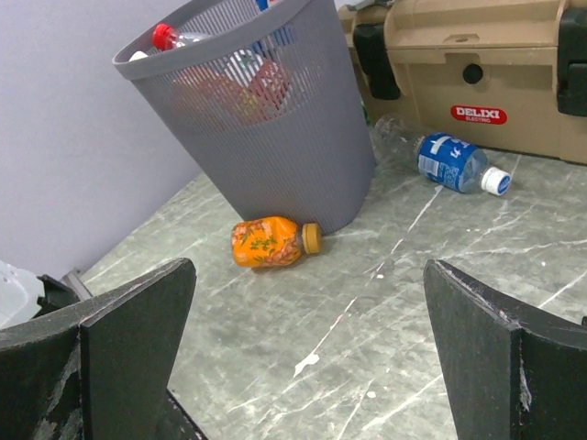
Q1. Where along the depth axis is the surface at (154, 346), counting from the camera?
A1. approx. 11.9 centimetres

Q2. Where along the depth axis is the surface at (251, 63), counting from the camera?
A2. approx. 39.6 centimetres

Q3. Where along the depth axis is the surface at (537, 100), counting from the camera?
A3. approx. 44.0 centimetres

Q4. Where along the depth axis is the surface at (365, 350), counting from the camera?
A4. approx. 41.8 centimetres

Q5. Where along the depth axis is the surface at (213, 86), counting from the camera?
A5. approx. 41.4 centimetres

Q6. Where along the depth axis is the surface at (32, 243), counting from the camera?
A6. approx. 71.8 centimetres

